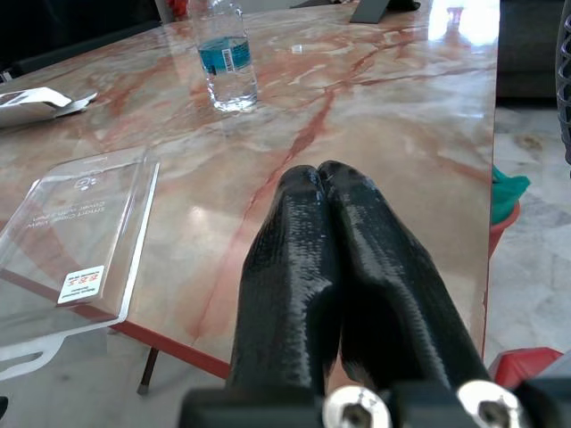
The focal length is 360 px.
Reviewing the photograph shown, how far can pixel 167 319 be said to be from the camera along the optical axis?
0.582ft

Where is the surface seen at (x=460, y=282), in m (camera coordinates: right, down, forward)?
(0.082, 0.034, 0.168)

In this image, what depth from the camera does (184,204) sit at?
0.834 ft

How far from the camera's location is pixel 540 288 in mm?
958

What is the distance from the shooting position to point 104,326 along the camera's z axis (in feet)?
0.589

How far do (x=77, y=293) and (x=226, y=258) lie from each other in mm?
84

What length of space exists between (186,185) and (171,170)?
3.1 cm

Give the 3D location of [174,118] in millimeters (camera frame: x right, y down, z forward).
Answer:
(-119, -99, 394)

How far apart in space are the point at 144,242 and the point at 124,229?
0.083 feet

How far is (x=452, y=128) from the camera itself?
28.2 centimetres

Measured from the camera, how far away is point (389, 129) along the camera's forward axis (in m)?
0.296

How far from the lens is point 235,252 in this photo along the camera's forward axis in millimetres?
207

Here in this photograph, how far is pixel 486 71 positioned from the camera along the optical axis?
1.197ft

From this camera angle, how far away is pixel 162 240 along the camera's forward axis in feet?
0.741

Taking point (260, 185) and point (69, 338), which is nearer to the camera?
point (69, 338)

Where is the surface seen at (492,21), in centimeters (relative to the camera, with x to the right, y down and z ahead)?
(29.4, -26.4, 51.1)

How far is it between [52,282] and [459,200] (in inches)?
9.58

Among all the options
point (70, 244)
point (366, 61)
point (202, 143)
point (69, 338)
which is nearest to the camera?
point (69, 338)

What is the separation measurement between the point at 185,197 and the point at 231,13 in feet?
0.612

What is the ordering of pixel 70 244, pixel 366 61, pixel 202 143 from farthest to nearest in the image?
pixel 366 61 → pixel 202 143 → pixel 70 244

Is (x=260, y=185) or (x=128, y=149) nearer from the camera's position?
(x=260, y=185)

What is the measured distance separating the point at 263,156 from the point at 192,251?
11.0 cm
